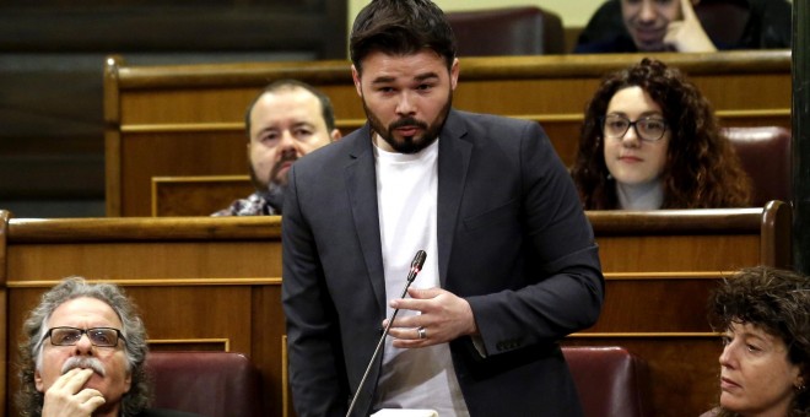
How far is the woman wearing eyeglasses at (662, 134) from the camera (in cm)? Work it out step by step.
Edge pixels: (572, 177), (748, 177)
Real size ≈ 33.0 cm
Size in the image = 748 − 572 = 176 px
Focal length ≈ 5700 px
Depth = focal length × real size / size in the image = 5700 × 33.0 / 176 = 1068.8 cm
